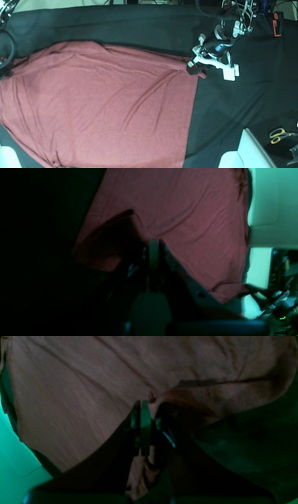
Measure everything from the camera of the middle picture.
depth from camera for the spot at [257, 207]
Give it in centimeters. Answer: 67.7 cm.
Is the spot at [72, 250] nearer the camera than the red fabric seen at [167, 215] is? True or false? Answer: True.
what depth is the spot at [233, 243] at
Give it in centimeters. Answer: 47.8 cm.
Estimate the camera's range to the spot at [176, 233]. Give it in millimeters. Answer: 245 mm.
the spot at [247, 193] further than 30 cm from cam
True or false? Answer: True.
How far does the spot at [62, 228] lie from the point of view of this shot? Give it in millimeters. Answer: 128 mm.
